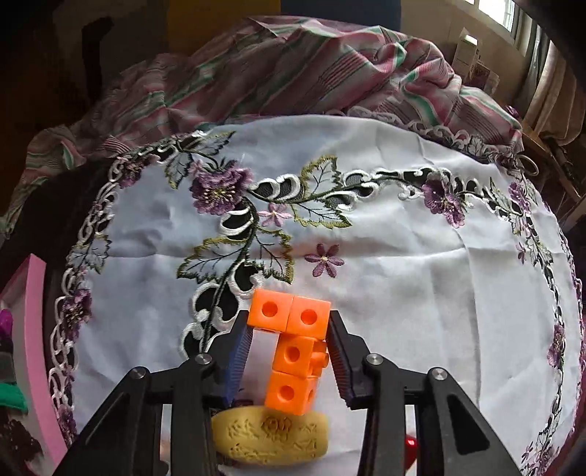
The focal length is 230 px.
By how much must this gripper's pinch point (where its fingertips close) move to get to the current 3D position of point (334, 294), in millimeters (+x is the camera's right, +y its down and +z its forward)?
(33, -9, 31)

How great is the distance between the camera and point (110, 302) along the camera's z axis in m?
0.153

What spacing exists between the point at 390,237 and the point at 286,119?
18.2 cm

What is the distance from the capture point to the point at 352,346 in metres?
0.090

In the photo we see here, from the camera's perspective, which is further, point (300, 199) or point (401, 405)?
point (300, 199)

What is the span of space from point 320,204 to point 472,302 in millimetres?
167

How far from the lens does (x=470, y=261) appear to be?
157 millimetres

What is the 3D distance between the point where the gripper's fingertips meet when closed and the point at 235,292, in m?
0.051

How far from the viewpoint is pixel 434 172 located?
19.9 cm

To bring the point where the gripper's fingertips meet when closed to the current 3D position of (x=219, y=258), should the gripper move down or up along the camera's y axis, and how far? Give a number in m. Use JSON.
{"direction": "up", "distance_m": 0.034}

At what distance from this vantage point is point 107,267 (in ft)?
0.552

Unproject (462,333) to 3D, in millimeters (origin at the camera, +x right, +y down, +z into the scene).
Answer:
(145, 64, 137)

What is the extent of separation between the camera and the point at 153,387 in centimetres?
6.2

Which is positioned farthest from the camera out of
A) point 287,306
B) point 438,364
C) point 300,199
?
point 300,199

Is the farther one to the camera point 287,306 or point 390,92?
point 390,92

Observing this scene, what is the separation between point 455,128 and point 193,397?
414 mm

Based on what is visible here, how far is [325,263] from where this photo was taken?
6.71 inches

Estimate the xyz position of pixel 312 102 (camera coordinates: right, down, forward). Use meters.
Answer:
(0.039, -0.244, 0.296)

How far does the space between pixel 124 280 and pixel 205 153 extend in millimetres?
162

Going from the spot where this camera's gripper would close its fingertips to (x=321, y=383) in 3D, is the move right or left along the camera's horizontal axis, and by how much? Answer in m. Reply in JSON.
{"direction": "right", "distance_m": 0.021}

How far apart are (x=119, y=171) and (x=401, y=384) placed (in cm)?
35.4

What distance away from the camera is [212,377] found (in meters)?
0.071

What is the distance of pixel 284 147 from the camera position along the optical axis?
0.735 ft

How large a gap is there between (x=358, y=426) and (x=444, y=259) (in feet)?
0.498

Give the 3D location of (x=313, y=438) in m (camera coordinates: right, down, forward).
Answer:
(0.015, 0.105, 0.098)

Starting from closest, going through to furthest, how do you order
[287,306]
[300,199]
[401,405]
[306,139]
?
[401,405], [287,306], [300,199], [306,139]

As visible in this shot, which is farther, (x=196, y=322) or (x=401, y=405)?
(x=196, y=322)
